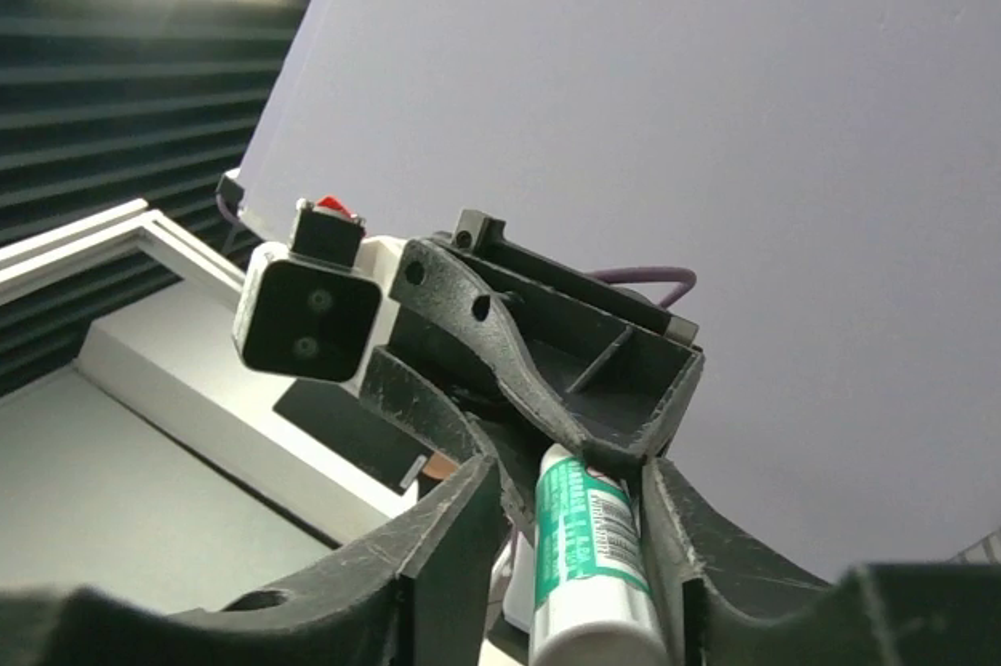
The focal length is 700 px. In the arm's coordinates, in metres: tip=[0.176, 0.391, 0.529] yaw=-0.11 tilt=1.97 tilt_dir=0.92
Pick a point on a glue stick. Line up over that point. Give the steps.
Glue stick: at (596, 649)
Where the gripper would land: (570, 468)
Gap right in the picture ≈ -0.001 m
Gap up in the picture ≈ -0.058 m
Picture right, in the arm's axes = (cos(yaw), sin(yaw)) = (cos(-0.11), sin(-0.11)) = (0.994, -0.110)
Picture up, in the arm's axes = (-sin(yaw), cos(yaw)) = (0.110, 0.994)
Move = gap right × picture right + gap up × picture up = -0.001 × (0.994, -0.110) + (-0.058) × (0.110, 0.994) = (-0.007, -0.058) m
Target = tip + move = (0.176, 0.391) + (-0.007, -0.058) = (0.169, 0.333) m
Distance to move = √((-0.007)² + (-0.058)²) = 0.058 m
Lined up before the move (within 0.02 m)? 0.058 ≥ 0.02, so no
